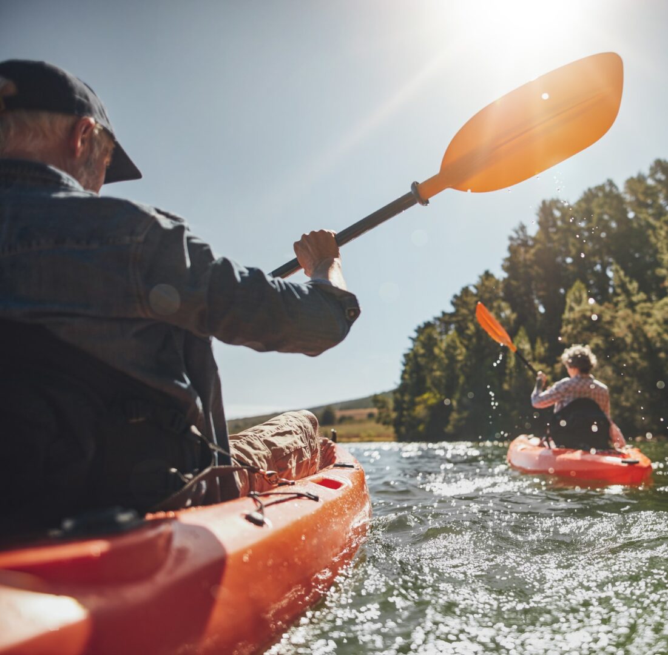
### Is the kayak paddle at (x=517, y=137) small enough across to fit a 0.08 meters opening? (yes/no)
No

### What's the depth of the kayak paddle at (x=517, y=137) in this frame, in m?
1.55 meters

